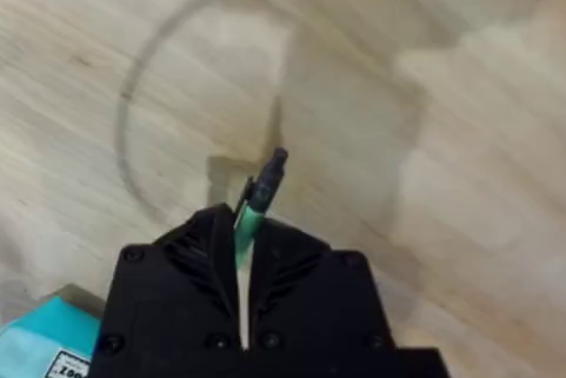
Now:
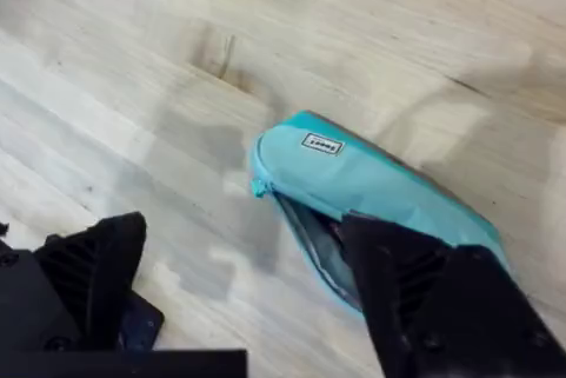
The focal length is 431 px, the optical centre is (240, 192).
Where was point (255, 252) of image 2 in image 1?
out of view
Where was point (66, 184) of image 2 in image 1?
out of view
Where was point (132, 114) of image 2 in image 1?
out of view
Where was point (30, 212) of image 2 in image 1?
out of view
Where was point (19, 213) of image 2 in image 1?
out of view
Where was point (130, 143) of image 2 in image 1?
out of view
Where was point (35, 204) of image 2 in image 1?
out of view
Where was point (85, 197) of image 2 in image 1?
out of view
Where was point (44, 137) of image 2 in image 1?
out of view
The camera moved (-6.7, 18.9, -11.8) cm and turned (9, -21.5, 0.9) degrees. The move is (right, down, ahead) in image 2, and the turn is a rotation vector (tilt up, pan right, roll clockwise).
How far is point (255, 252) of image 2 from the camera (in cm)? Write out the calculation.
Same point in image 1: out of view, so can't triangulate
Depth by eye ≈ 46.9 cm
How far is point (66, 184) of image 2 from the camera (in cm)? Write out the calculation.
Same point in image 1: out of view, so can't triangulate
Depth by eye ≈ 56.9 cm
